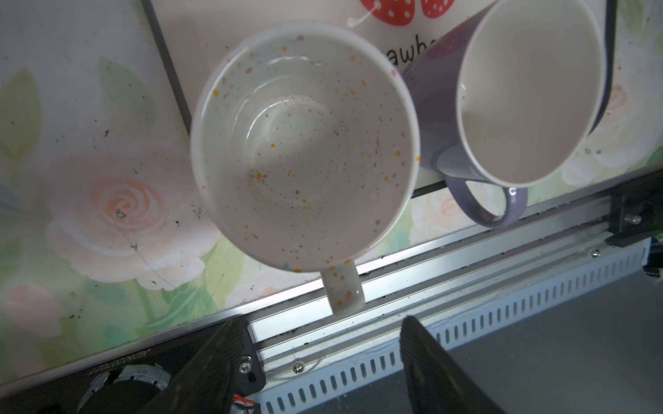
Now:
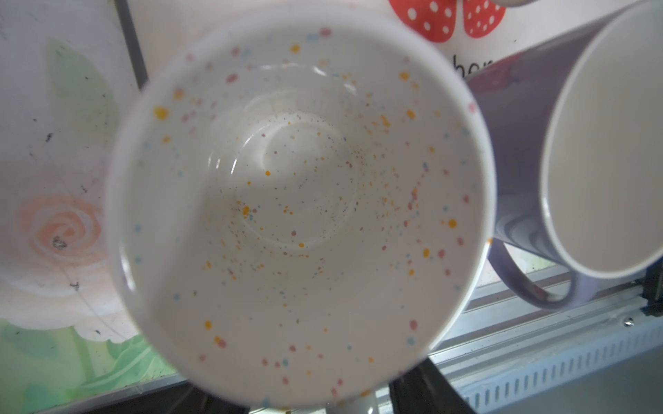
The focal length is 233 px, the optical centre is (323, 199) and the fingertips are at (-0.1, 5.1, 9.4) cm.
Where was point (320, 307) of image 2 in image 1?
[320, 229]
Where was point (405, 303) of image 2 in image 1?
[373, 213]
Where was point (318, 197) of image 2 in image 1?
[314, 161]
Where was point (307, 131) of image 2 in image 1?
[301, 109]
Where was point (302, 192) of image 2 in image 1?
[301, 158]
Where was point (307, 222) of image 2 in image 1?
[307, 182]
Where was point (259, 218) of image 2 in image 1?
[269, 181]
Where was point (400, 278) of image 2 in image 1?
[371, 200]
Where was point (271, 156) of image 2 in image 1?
[274, 132]
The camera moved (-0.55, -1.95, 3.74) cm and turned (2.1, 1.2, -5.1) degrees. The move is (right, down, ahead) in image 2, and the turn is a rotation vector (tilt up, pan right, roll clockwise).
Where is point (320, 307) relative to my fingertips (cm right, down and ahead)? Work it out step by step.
In image 1: (320, 229)
Lens distortion: small
With the camera's turn undone = (320, 229) rotated by (-2.1, -1.2, 5.1) degrees = (312, 237)
Shift in y = 237 - 307 = -70 px
Pixels from centre = 237 - 199 = 38 px
Depth = (focal length * move down - pixels from centre * move ahead) / shift = (233 * (-1.95) - 38 * 3.74) / (-70) = (-454.35 - 142.12) / (-70) = -596.47 / (-70) = 8.5 cm
Right of the camera ≈ -0.1 cm
Down from the camera ≈ 3.7 cm
Offset = (right, down, depth) - fingertips = (-0.1, 3.7, 8.5) - (-0.1, 5.1, 9.4) = (0.0, -1.4, -0.9) cm
Is that point where the fingertips would close? maybe
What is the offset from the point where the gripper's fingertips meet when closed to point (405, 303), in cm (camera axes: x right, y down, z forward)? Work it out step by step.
In image 1: (373, 213)
Lens distortion: small
With the camera's turn undone = (373, 213) rotated by (-2.1, -1.2, 5.1) degrees = (366, 226)
Shift in y = 226 - 303 = -77 px
Pixels from centre = 226 - 199 = 27 px
Depth = (focal length * move down - pixels from centre * move ahead) / shift = (233 * (-1.95) - 27 * 3.74) / (-77) = (-454.35 - 100.98) / (-77) = -555.33 / (-77) = 7.2 cm
Right of the camera ≈ 2.6 cm
Down from the camera ≈ 3.0 cm
Offset = (right, down, depth) - fingertips = (2.6, 3.0, 7.2) - (-0.1, 5.1, 9.4) = (2.7, -2.1, -2.2) cm
Is that point where the fingertips would close? no
